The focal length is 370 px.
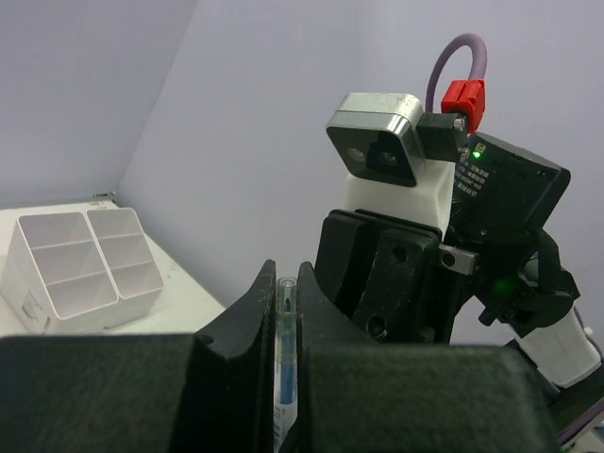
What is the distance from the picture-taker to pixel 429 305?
177 mm

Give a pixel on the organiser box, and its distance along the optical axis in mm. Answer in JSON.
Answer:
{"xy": [90, 315], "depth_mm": 533}

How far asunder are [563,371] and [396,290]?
330 millimetres

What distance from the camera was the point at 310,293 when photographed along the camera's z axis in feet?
0.350

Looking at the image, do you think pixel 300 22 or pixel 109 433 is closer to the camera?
pixel 109 433

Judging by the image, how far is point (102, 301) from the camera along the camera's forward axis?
57.0cm

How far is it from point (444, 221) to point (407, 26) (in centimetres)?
58.2

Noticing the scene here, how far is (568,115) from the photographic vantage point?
0.561 metres

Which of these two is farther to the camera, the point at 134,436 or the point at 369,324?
the point at 369,324

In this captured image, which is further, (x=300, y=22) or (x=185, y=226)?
(x=185, y=226)

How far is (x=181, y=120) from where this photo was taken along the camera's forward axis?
2.789 ft

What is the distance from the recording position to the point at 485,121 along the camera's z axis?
0.608 m

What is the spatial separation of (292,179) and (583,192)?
1.658ft

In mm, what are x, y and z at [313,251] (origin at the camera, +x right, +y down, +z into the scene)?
(12, 46, 767)

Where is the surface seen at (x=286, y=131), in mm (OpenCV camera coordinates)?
(-44, -200, 752)

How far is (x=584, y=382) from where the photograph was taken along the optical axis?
15.03 inches

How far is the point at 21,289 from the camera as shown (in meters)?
0.537

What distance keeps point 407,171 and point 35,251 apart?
0.559 m
